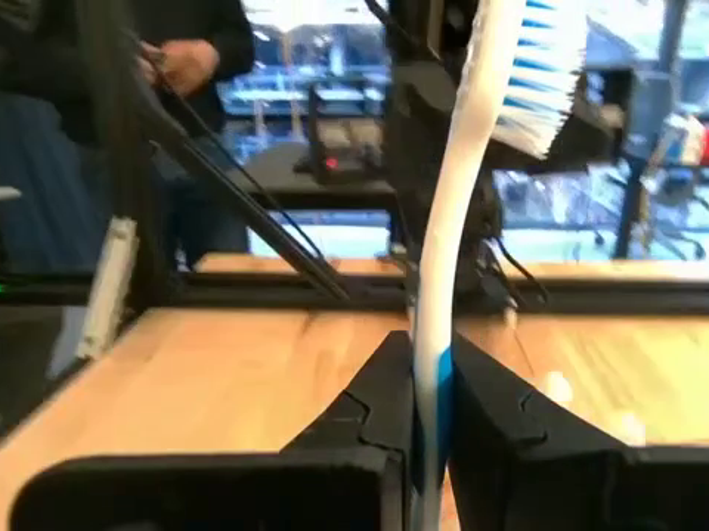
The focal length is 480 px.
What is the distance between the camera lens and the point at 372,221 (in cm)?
92.8

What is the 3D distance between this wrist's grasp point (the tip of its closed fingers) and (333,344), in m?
0.381

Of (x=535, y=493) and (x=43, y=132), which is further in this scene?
(x=43, y=132)

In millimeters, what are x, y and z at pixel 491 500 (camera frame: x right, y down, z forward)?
(19, 33, 65)

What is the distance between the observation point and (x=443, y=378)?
8.3 centimetres

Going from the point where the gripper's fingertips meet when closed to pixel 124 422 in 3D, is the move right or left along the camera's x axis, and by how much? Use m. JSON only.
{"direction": "left", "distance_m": 0.195}

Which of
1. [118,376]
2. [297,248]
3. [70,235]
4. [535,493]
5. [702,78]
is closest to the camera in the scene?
[535,493]

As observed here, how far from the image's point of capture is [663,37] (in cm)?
308.9

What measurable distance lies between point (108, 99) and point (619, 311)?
23.01 inches

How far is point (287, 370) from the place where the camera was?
0.441 meters

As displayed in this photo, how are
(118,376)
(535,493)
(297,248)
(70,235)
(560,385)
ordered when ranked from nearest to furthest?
(535,493), (560,385), (118,376), (297,248), (70,235)

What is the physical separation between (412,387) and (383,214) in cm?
85.4

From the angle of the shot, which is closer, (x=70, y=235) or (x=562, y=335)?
(x=562, y=335)

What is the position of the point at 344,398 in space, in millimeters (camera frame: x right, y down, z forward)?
(-1, 20, 72)

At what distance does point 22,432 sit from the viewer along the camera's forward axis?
37.4 centimetres

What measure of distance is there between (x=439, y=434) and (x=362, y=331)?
1.396 feet

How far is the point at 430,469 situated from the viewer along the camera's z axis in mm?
82

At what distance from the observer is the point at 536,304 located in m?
0.527

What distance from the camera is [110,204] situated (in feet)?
1.724

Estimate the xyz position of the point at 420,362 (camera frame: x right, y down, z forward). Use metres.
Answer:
(0.012, 0.017, 0.085)

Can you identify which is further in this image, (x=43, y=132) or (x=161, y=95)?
(x=43, y=132)

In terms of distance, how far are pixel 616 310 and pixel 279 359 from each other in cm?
37.3

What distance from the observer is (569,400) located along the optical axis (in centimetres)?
38.9

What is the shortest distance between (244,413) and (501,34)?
366 millimetres

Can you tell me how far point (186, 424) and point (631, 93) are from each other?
380 mm

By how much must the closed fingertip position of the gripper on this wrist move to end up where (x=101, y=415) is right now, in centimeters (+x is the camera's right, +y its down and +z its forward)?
(-21.8, 10.1, 28.1)

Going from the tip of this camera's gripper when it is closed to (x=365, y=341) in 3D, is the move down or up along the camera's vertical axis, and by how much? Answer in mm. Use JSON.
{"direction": "down", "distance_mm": 59}
